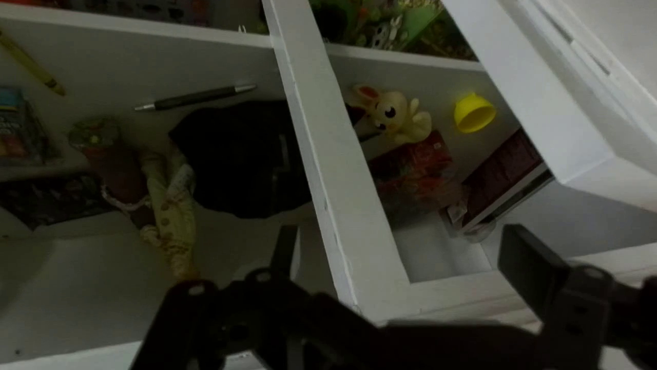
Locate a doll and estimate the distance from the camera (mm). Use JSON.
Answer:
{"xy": [172, 221], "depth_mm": 433}

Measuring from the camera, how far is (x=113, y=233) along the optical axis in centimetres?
64.3

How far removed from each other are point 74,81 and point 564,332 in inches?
17.15

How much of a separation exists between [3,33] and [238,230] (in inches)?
18.12

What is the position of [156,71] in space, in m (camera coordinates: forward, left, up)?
(0.381, 0.176, 0.117)

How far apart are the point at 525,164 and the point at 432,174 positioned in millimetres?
172

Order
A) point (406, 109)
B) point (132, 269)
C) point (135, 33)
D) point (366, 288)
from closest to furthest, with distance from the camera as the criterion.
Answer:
point (366, 288) → point (135, 33) → point (406, 109) → point (132, 269)

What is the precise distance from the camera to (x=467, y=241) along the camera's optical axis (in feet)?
2.934

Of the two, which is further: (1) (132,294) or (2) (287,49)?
(1) (132,294)

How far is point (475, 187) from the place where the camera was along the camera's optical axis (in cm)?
77.6

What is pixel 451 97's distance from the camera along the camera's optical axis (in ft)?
1.720

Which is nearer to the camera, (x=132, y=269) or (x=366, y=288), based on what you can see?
(x=366, y=288)

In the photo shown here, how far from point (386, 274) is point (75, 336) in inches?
21.82

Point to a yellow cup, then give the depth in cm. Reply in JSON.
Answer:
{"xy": [472, 112], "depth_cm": 54.8}

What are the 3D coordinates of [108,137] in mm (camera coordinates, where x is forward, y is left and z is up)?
(407, 241, 54)

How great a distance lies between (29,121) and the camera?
15.02 inches

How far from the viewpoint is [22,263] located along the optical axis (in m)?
0.591

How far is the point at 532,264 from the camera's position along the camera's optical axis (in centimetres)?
13.5

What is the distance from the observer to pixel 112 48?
1.139 ft
